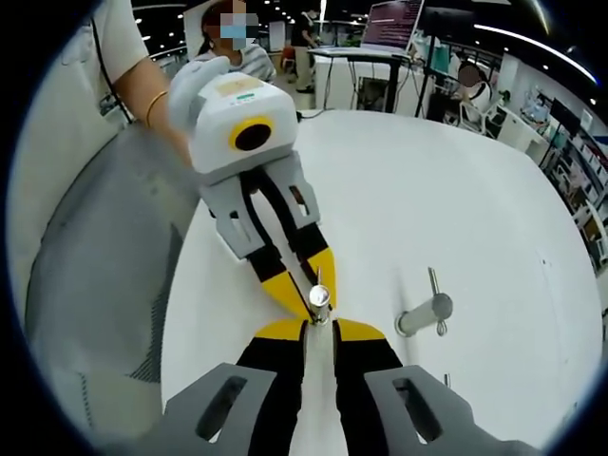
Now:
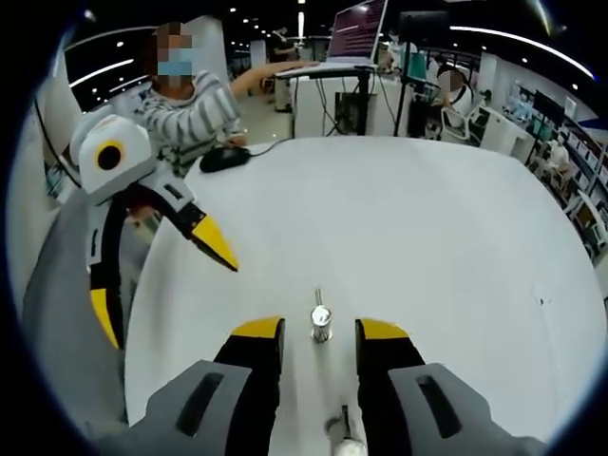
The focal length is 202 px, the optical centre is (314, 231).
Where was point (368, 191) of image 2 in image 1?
[405, 154]
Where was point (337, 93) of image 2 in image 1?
[361, 78]
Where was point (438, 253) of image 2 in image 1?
[461, 203]
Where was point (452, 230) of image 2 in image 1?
[470, 191]
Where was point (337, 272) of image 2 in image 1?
[391, 202]
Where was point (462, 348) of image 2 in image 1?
[485, 272]
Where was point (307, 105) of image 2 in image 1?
[331, 87]
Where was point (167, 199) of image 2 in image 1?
moved
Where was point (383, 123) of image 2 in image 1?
[404, 110]
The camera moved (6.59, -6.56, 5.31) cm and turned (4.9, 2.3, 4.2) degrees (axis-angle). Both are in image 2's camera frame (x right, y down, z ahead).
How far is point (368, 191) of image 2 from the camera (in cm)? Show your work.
Same point in image 1: (405, 154)
Lens distortion: too large to triangulate
Depth by eye ≈ 29.4 cm
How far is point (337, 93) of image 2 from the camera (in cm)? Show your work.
Same point in image 1: (361, 78)
Lens distortion: too large to triangulate
Depth by eye ≈ 151.2 cm
